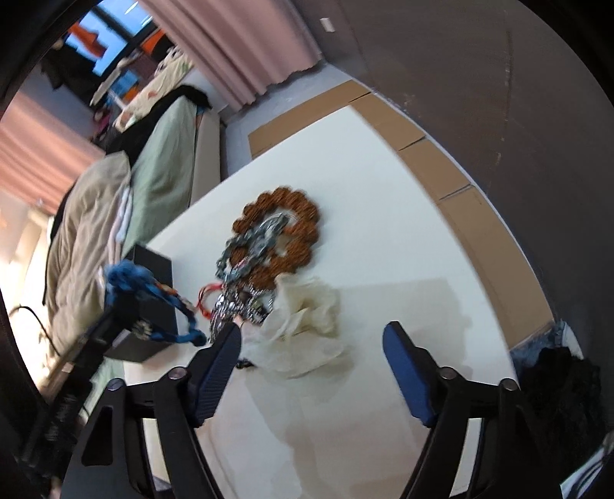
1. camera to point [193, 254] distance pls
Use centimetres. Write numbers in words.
twenty-five centimetres
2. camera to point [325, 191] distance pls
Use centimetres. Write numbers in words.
twenty centimetres
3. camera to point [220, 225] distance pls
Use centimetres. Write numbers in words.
twenty-five centimetres
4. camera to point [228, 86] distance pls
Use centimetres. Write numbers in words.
one hundred eleven centimetres
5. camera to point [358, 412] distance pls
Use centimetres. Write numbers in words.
thirteen centimetres
